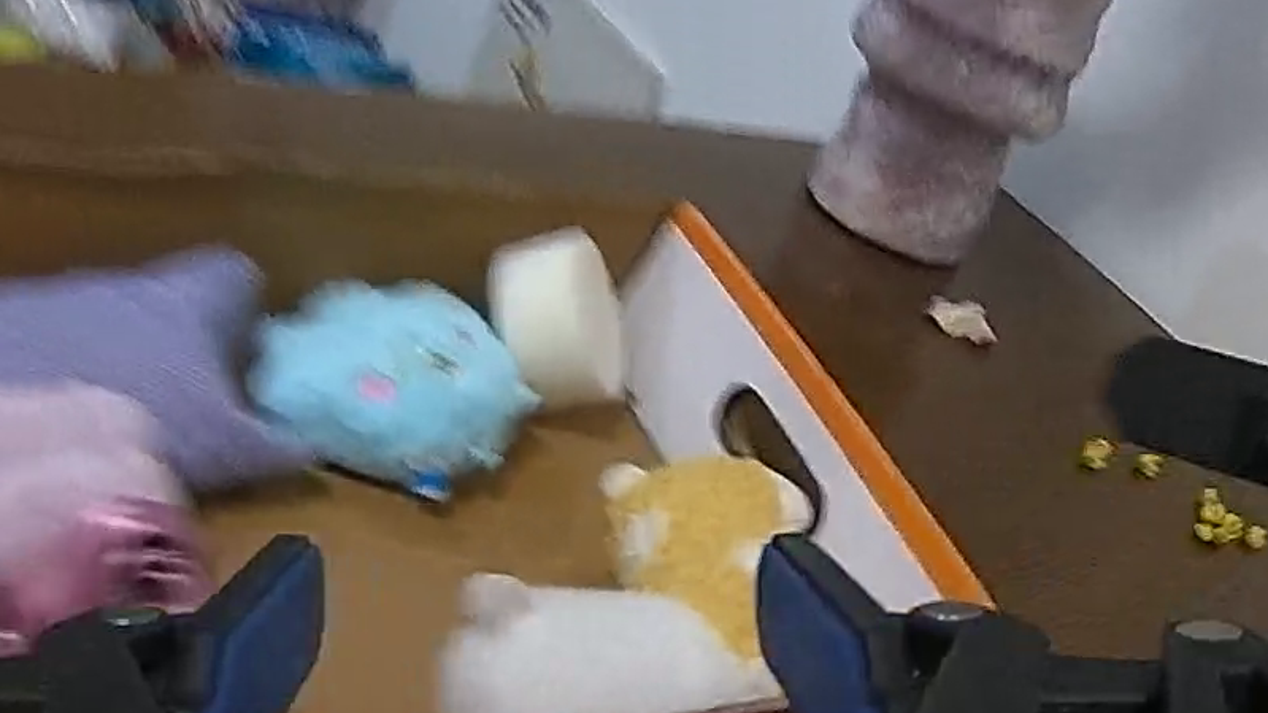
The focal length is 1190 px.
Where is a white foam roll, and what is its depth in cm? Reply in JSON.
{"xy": [559, 307], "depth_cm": 40.7}
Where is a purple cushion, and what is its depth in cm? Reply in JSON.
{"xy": [73, 339], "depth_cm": 33.4}
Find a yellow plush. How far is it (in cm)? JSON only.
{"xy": [699, 512], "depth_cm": 33.8}
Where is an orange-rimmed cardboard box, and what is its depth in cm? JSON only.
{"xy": [884, 462], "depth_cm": 34.9}
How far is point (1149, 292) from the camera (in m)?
0.749
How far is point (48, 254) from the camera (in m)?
0.373
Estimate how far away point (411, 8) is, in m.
1.882
